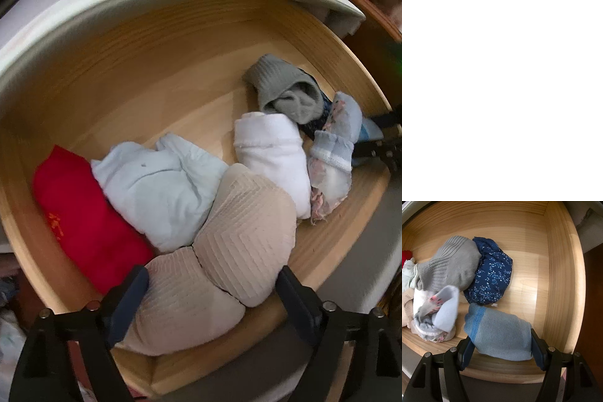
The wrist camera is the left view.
depth of pixel (x=177, y=120) relative to the red roll at (x=83, y=217), how much more
Answer in cm. Digits only.
Answer:
5.0
Work out how much farther pixel (x=69, y=276) lies from the camera than pixel (x=311, y=299) does. Answer in cm. Digits only.
Answer:
5.3
pixel (x=269, y=367) vs the drawer at (x=96, y=102), which is further away
Answer:
drawer at (x=96, y=102)
Pixel (x=126, y=64) is further than pixel (x=323, y=286) by how much in cm? Digits only.
Answer:
5.6
Estimate the distance between the camera and pixel (x=217, y=100). Answer in cm. Digits only.
Answer:
17.6
From the red roll at (x=83, y=217), how far is the drawer at (x=96, y=102) in cm? Digits only.
Answer:
12.6
